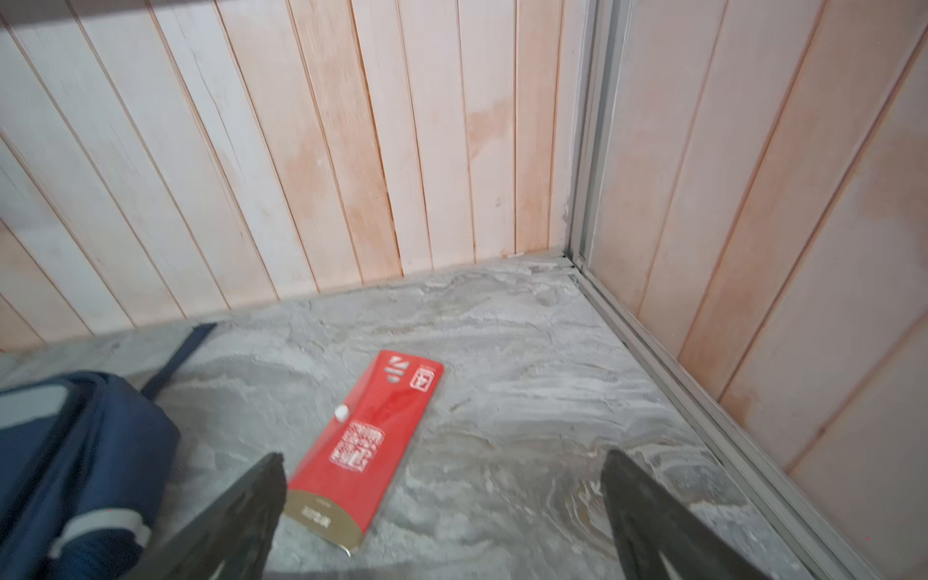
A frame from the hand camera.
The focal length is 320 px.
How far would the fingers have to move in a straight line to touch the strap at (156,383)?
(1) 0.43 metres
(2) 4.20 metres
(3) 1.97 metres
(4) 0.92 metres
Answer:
(1)
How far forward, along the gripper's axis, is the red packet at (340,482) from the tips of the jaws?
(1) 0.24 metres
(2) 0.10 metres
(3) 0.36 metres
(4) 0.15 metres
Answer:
(2)
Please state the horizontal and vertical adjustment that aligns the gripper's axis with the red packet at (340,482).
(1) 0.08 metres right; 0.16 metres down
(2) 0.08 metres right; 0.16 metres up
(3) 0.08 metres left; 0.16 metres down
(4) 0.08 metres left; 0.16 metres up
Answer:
(3)
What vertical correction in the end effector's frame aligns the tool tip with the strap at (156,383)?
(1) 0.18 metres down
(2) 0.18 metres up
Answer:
(1)
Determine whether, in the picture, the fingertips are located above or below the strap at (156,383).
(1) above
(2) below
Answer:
(2)
